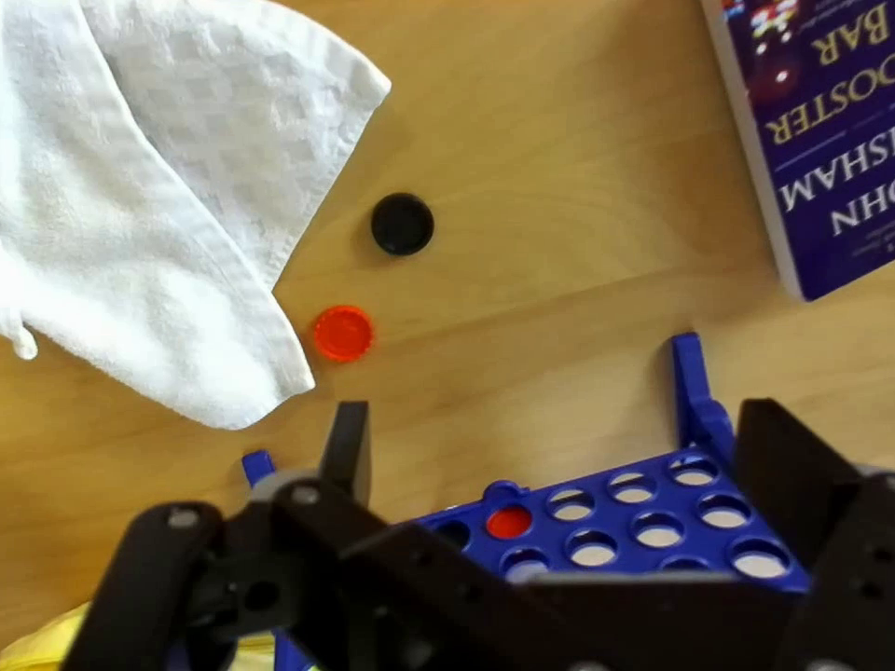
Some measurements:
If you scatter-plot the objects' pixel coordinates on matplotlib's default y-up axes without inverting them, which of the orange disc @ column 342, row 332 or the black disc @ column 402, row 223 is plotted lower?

the black disc

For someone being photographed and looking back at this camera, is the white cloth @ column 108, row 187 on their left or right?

right

